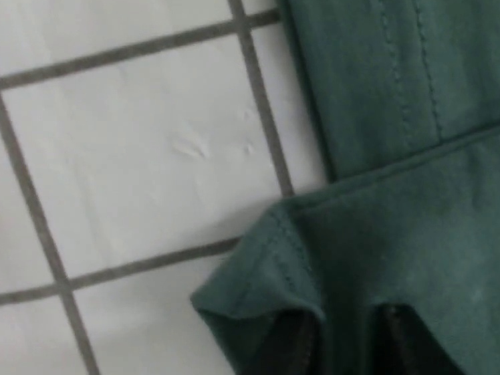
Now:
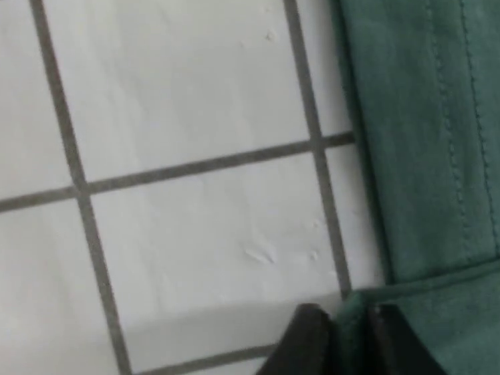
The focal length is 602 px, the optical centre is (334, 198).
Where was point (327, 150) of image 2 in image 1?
[253, 31]
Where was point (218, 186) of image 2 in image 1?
[138, 76]
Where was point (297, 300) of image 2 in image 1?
[233, 196]
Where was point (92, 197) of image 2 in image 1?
[3, 93]
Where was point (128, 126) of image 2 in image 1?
[32, 12]
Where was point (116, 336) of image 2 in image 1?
[46, 241]
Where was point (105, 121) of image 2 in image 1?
[7, 7]
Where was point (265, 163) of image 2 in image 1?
[186, 48]
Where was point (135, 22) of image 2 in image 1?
out of view
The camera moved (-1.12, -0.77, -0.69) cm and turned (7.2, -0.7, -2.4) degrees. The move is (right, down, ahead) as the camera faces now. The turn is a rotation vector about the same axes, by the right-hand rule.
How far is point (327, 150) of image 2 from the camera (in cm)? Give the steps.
Match in image 1: (253, 31)
Lens distortion: small
Corrected for the turn = (253, 31) rotated by (-7.2, 0.7, 2.4) degrees = (268, 107)
Parallax in x = 268 - 327 = -59 px
Pixels from centre = 268 - 334 = -66 px
Depth = (focal length * move right - pixels from centre * move ahead) / parallax = (602 * (-1.12) - (-66) * (-0.69)) / (-59) = (-674.24 - 45.54) / (-59) = -719.78 / (-59) = 12.2 cm
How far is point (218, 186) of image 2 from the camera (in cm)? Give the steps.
Match in image 1: (138, 76)
Lens distortion: small
Corrected for the turn = (138, 76) rotated by (-7.2, 0.7, 2.4) degrees = (153, 146)
Parallax in x = 153 - 218 = -65 px
Pixels from centre = 153 - 334 = -181 px
Depth = (focal length * move right - pixels from centre * move ahead) / parallax = (602 * (-1.12) - (-181) * (-0.69)) / (-65) = (-674.24 - 124.89) / (-65) = -799.13 / (-65) = 12.3 cm
